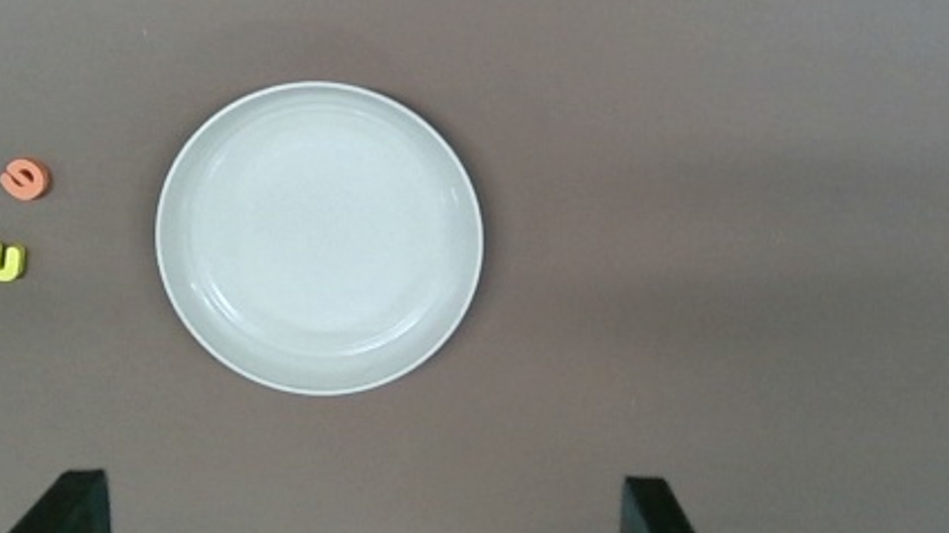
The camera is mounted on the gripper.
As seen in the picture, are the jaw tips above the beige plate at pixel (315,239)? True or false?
false

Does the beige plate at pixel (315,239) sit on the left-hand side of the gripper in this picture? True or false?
true

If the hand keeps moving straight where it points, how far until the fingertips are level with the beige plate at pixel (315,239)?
39.0 cm

